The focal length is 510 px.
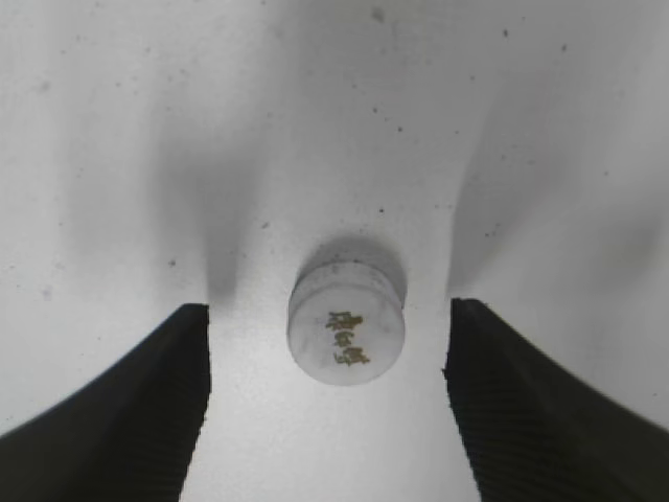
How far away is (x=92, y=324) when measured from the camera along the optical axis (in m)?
0.136

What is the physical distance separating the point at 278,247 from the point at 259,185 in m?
0.016

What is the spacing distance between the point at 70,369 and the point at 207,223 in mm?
60

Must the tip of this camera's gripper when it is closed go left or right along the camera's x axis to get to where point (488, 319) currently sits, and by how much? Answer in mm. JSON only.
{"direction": "right", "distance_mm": 32}

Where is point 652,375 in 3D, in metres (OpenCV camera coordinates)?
(0.086, 0.039, 0.141)

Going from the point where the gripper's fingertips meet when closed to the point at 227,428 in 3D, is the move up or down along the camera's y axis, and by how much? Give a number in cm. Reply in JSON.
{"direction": "down", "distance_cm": 3.1}

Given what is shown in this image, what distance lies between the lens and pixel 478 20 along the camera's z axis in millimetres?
107

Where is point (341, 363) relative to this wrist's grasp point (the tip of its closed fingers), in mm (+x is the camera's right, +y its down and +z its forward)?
(2, 6, 3)

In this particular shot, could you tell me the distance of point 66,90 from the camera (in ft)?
0.371

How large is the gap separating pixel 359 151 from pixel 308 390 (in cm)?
6.9

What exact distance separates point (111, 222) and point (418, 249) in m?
0.075

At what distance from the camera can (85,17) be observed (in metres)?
0.107

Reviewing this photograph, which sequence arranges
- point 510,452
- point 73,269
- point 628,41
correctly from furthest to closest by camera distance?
point 73,269
point 628,41
point 510,452

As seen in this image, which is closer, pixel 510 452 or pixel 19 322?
pixel 510 452

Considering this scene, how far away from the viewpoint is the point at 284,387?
0.471 feet

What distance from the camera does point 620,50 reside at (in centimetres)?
10.9

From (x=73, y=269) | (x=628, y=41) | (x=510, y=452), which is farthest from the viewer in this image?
(x=73, y=269)

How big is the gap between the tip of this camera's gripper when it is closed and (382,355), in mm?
13

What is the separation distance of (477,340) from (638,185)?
0.189ft

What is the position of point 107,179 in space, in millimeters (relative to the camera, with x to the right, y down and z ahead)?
(-54, -12, 121)

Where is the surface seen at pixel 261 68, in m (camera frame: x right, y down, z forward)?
(-0.016, -0.035, 0.111)

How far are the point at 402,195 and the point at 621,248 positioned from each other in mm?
56

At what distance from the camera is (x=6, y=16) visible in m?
0.107

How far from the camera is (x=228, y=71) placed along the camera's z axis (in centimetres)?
11.1

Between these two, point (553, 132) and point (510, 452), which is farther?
point (553, 132)

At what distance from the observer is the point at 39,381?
5.63 inches
